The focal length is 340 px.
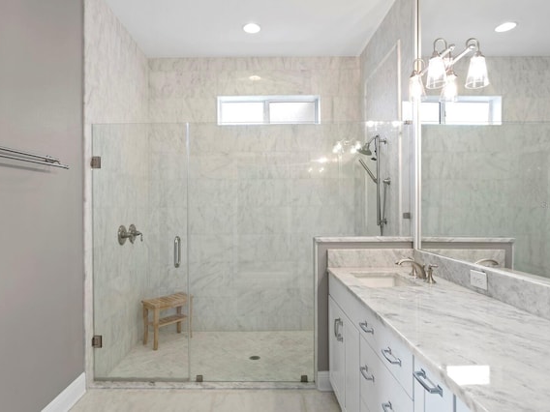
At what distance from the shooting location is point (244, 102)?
12.8 feet

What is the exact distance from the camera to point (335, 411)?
212cm

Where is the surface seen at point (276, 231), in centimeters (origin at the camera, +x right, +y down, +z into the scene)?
(1, 21, 275)

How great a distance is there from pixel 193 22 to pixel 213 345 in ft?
8.90

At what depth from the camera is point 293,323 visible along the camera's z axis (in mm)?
2675

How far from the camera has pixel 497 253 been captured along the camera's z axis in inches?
63.2

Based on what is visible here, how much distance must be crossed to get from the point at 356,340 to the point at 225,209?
1.47 meters

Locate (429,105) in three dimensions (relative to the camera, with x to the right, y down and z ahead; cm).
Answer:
(94, -61, 211)

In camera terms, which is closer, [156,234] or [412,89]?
[412,89]

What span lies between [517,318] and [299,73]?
312cm

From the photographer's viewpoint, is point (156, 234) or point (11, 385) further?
point (156, 234)

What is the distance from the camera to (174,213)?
2633 mm

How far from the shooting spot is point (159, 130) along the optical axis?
2658 millimetres

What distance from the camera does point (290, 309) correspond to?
269 cm

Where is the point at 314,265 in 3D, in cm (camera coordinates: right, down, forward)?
(28, 43, 248)

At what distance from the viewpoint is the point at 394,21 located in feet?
8.79

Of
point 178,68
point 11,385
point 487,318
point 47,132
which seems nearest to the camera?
point 487,318

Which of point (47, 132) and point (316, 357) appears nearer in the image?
point (47, 132)

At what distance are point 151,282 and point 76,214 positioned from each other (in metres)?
0.76

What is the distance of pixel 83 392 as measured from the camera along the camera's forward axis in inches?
91.9

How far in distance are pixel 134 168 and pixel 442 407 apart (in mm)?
2469

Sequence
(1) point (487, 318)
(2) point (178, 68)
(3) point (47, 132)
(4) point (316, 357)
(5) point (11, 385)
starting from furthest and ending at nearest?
(2) point (178, 68) > (4) point (316, 357) > (3) point (47, 132) > (5) point (11, 385) > (1) point (487, 318)

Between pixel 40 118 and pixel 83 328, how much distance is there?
1.44 m
